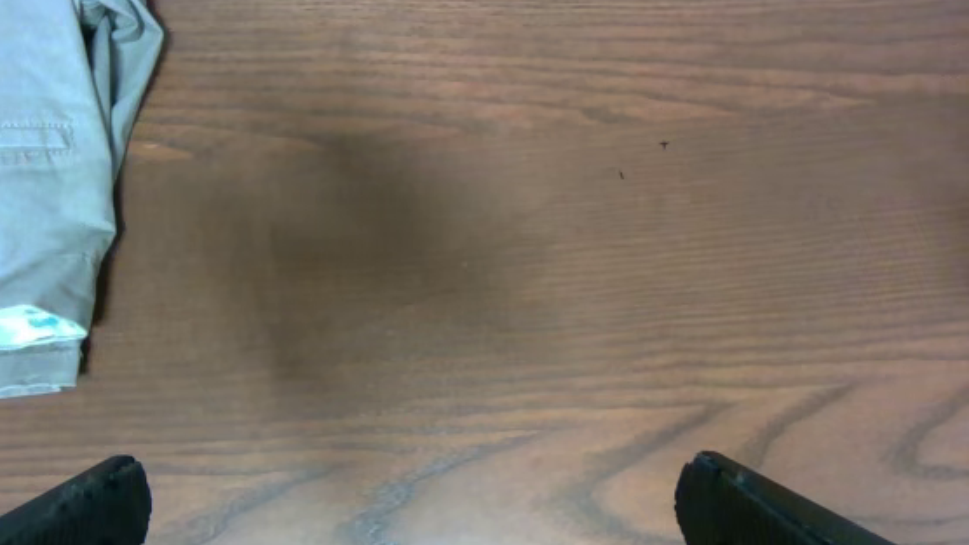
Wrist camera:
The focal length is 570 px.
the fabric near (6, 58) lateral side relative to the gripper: Left.
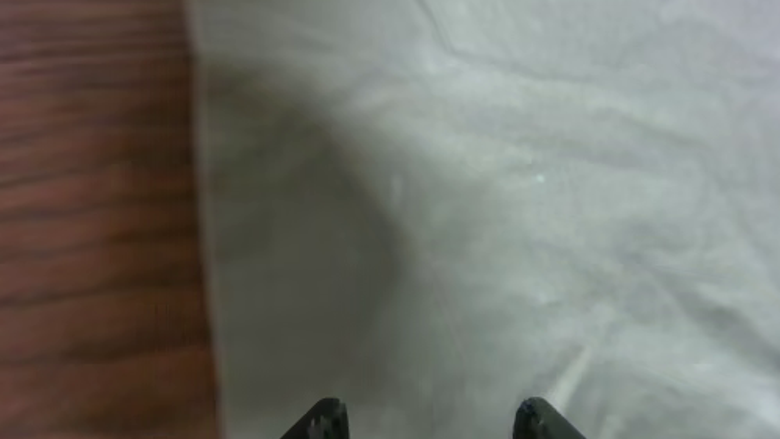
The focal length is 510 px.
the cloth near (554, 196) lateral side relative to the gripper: Right.
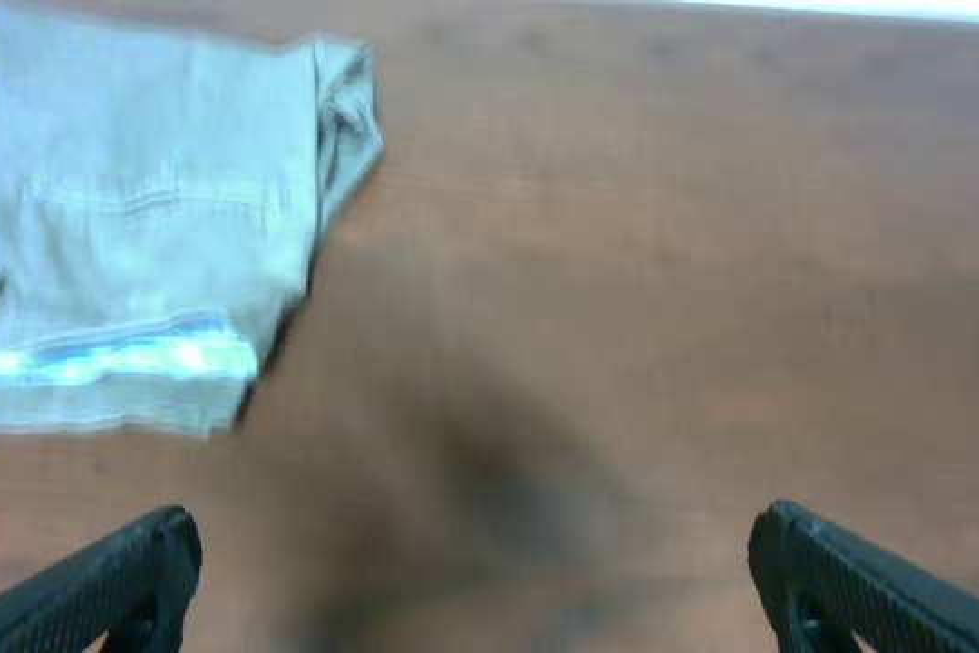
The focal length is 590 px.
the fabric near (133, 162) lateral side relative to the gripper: Left.
